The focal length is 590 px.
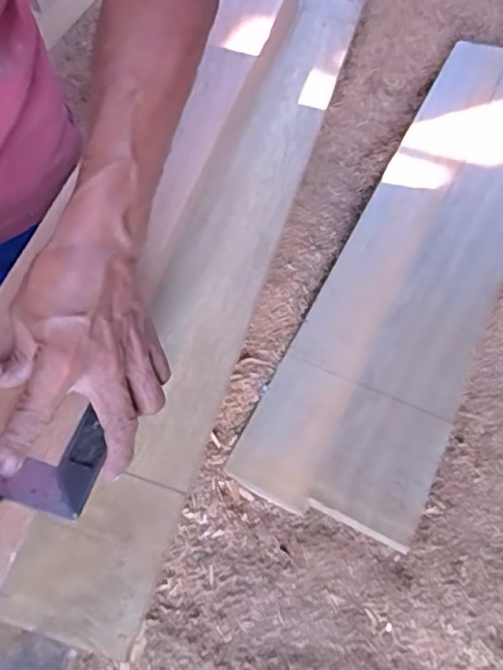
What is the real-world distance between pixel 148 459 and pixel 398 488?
0.872ft

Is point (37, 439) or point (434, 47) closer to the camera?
point (37, 439)

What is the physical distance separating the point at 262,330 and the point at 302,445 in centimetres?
14.8

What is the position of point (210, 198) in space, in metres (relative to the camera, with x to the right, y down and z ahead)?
(-0.043, -0.143, 0.604)

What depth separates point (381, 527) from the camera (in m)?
0.59

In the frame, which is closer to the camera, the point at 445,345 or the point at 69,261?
the point at 69,261

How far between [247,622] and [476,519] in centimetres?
25.9

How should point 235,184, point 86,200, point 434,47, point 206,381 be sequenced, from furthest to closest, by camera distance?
point 434,47 > point 235,184 > point 206,381 > point 86,200

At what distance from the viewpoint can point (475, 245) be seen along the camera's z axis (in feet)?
2.46

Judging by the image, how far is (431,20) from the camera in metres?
1.05

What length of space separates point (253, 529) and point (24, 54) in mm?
503

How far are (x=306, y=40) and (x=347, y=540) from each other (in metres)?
0.60

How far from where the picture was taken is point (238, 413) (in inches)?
26.15

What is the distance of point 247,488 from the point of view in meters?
0.64

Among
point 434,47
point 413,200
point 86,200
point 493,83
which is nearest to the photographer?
point 86,200

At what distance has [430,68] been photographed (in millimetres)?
1008

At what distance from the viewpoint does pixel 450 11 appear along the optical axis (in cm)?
104.3

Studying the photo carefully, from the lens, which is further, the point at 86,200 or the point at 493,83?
the point at 493,83

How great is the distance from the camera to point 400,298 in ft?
2.41

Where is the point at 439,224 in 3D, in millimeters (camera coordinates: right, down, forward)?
(253, -149, 776)

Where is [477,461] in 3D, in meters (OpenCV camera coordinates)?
(0.252, 0.140, 0.666)

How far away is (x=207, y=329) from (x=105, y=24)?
267 millimetres

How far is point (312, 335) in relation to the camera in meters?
0.71
